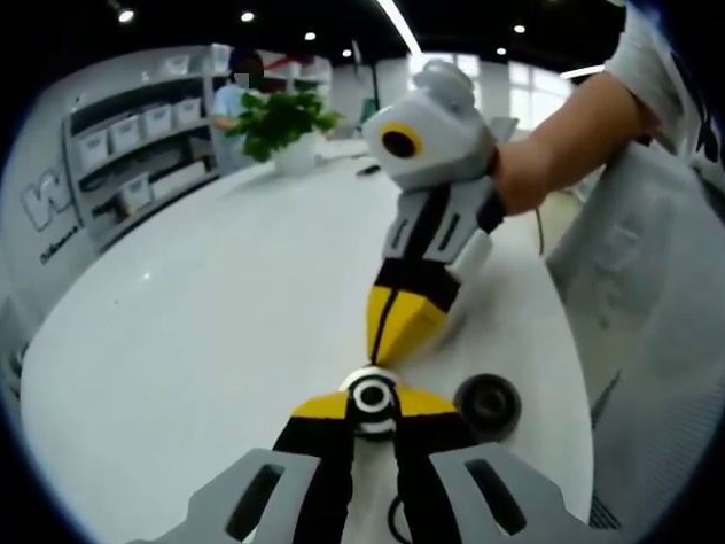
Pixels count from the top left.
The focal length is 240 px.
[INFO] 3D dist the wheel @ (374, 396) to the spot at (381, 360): 2.3 centimetres
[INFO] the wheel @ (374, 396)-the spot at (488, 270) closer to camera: the wheel @ (374, 396)
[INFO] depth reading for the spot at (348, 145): 122.8 centimetres
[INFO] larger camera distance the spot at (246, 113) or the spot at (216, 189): the spot at (216, 189)
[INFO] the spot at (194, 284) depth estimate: 26.0 centimetres
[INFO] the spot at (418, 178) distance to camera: 14.9 centimetres
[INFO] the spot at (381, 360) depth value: 14.0 centimetres
